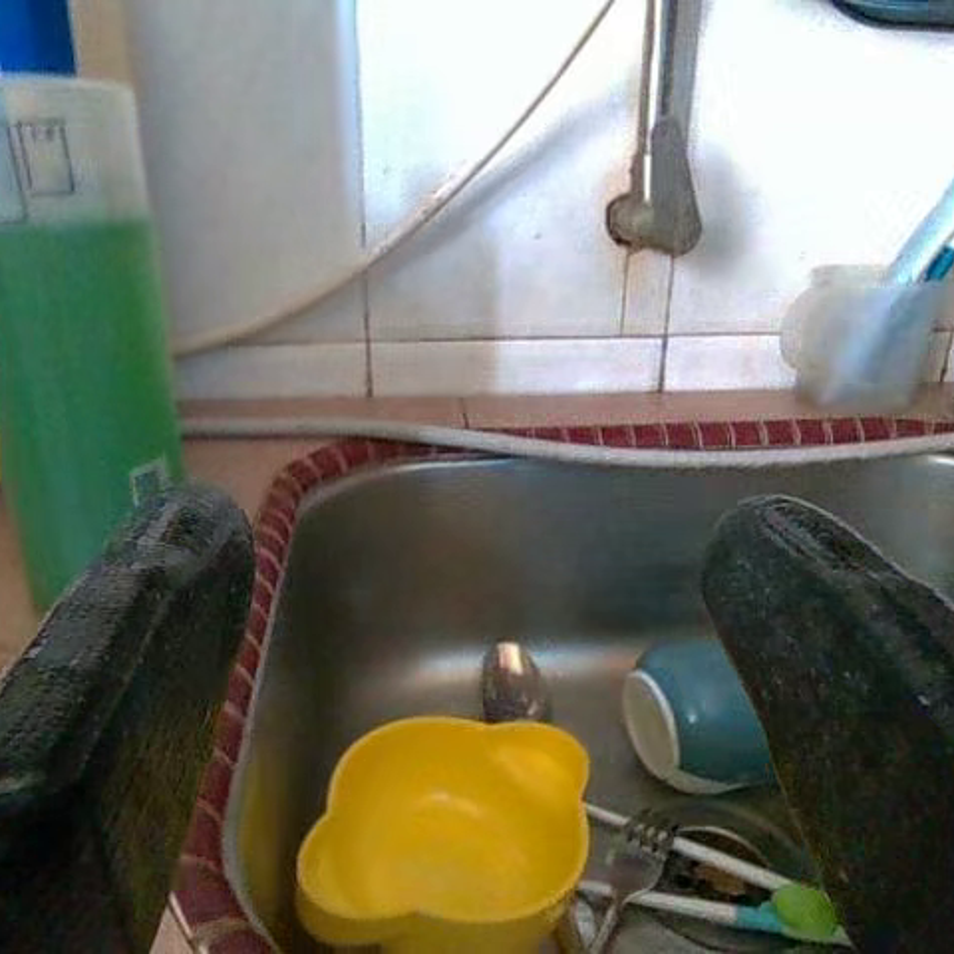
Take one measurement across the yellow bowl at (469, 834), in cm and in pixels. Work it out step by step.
Physical size ≈ 11.0 cm
Edge pixels: (307, 834), (589, 834)
Apparent size = 589 − 307 = 282 px
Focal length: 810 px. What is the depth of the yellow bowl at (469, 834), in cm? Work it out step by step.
Distance = focal length × physical size ÷ apparent size = 810 × 11.0 ÷ 282 = 31.6 cm
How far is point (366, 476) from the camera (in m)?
0.420
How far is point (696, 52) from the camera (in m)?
0.446
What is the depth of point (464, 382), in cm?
50.9
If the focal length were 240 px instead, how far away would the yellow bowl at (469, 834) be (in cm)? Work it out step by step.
Distance = focal length × physical size ÷ apparent size = 240 × 11.0 ÷ 282 = 9.4 cm
